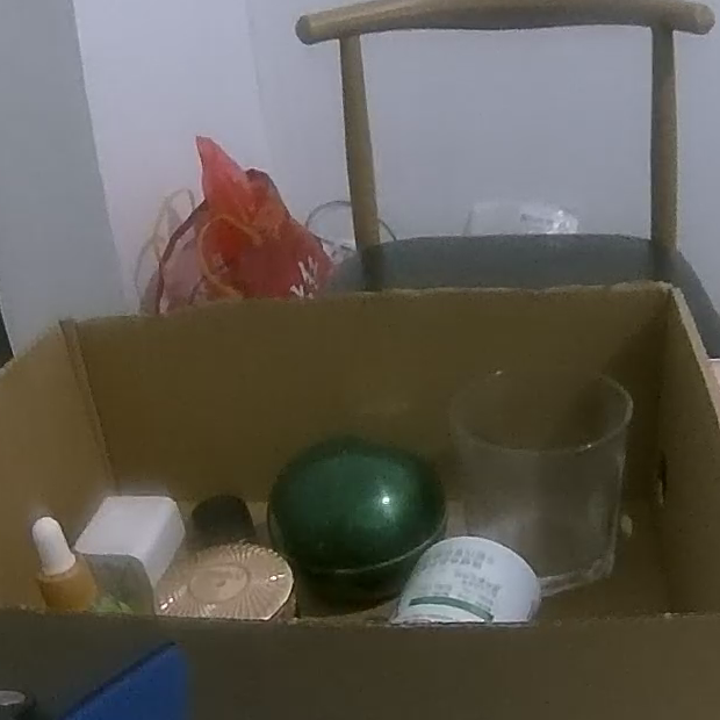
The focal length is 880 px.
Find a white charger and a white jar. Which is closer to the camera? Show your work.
White charger: pixel (130, 534), depth ~ 38.9 cm
White jar: pixel (470, 583), depth ~ 30.9 cm
Comparison: 30.9 < 38.9
Closer: white jar
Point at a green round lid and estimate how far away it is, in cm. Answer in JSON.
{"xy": [355, 513], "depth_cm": 36.5}
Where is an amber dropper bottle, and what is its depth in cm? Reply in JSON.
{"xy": [58, 570], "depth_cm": 27.8}
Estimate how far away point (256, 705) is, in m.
0.230
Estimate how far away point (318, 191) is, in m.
1.771
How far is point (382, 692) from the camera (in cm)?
22.2
